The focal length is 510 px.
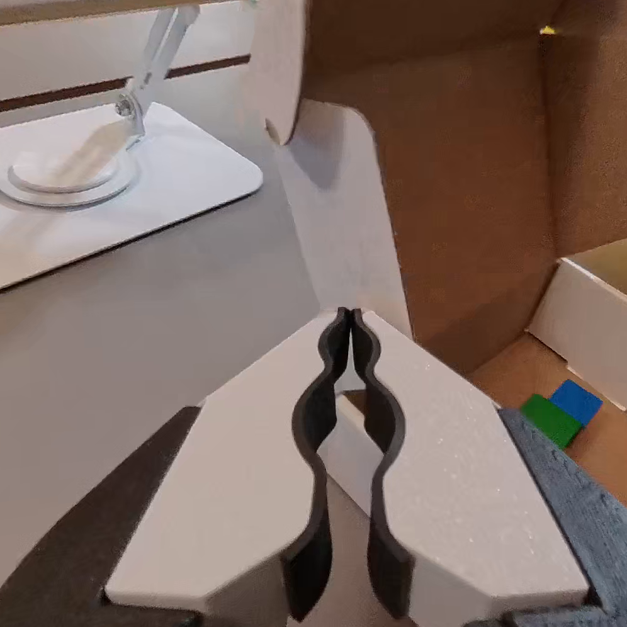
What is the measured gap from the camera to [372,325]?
0.399 feet

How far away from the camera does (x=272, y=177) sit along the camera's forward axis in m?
0.398

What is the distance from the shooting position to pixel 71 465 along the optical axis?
21.7 centimetres

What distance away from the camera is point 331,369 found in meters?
0.108

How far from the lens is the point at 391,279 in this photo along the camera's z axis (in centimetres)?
14.0

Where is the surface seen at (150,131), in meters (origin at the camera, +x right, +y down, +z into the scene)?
(-0.121, -0.138, 0.426)

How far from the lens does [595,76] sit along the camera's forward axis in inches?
8.22

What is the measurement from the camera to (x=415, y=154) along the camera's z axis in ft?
0.625

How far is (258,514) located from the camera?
73 millimetres

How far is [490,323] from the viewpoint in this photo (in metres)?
0.243
